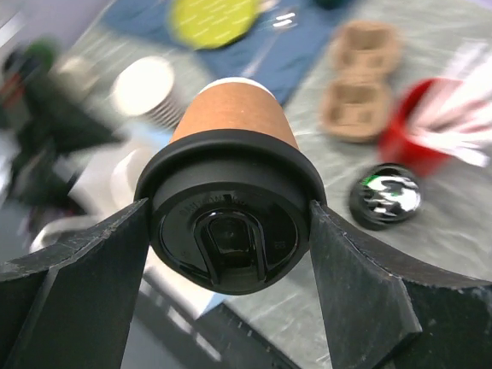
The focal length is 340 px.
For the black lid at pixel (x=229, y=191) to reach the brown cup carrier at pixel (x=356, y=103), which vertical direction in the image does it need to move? up
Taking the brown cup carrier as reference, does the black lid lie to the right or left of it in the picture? left
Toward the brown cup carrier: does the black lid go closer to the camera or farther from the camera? farther
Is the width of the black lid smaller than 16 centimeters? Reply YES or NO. YES
